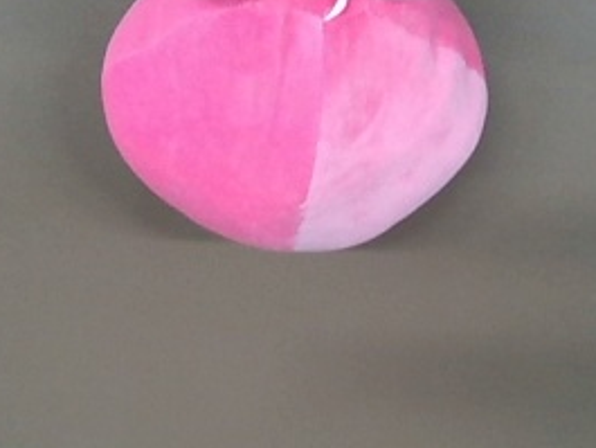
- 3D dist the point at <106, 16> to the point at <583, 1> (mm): 265
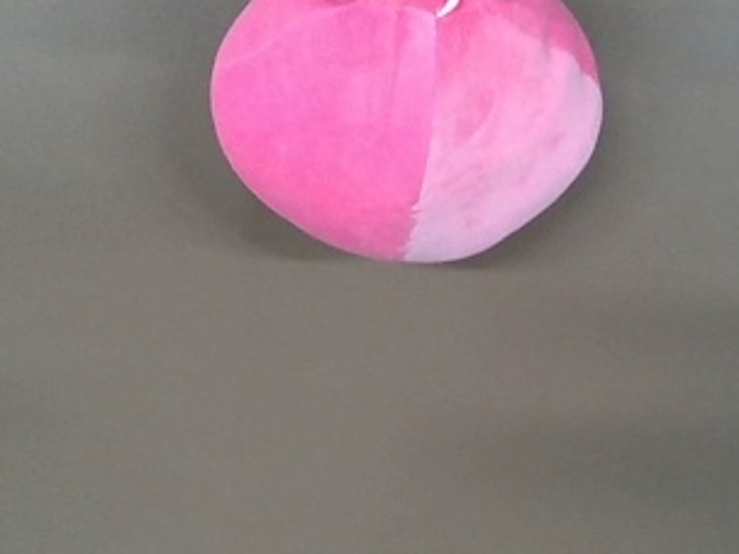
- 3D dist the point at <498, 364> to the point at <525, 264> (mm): 61
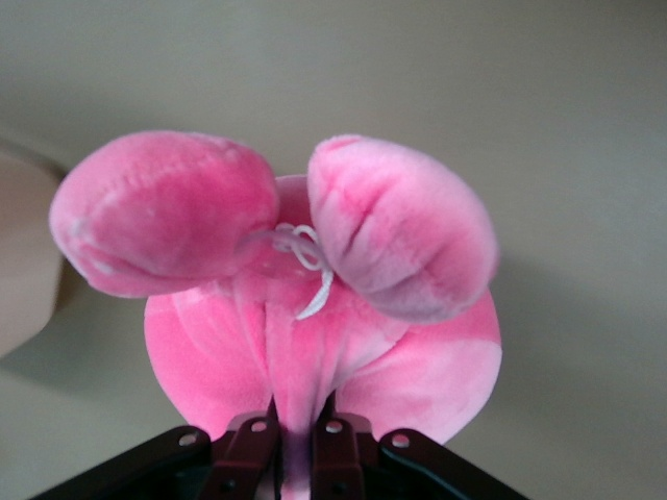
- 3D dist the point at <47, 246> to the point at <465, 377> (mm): 378
